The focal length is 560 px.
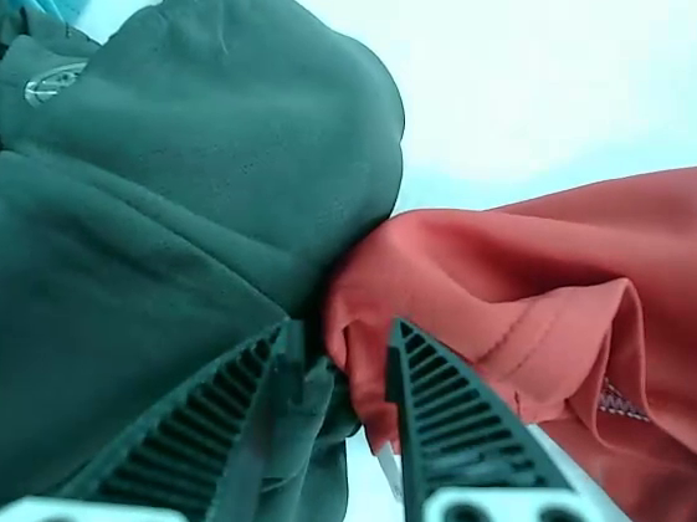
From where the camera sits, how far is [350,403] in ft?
0.52

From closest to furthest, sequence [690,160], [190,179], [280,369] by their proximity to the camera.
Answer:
[280,369]
[190,179]
[690,160]

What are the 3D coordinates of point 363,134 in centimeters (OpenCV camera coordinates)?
(0.4, -3.4, 15.2)

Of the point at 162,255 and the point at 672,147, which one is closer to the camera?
the point at 162,255

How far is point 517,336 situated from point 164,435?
90mm

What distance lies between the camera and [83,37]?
188mm

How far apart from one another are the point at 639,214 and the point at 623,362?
1.66 inches

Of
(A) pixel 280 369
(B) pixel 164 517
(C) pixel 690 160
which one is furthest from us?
(C) pixel 690 160

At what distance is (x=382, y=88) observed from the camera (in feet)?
0.55

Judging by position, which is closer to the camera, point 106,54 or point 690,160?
point 106,54

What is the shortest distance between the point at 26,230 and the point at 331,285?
7.5 centimetres

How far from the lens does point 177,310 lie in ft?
0.44

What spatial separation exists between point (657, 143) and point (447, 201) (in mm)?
73

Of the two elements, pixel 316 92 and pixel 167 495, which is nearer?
pixel 167 495

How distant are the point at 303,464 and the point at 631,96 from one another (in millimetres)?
162

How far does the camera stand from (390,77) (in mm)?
185

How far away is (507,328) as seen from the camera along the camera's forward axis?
144 millimetres

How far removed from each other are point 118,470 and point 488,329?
94mm

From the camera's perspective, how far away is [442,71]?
0.648 feet

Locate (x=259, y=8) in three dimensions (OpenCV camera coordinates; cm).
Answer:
(-2.7, -7.6, 16.7)

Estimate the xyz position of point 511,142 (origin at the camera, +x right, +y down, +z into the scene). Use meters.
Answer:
(0.056, -0.041, 0.195)

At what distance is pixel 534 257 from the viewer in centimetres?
15.4

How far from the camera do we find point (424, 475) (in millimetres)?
85
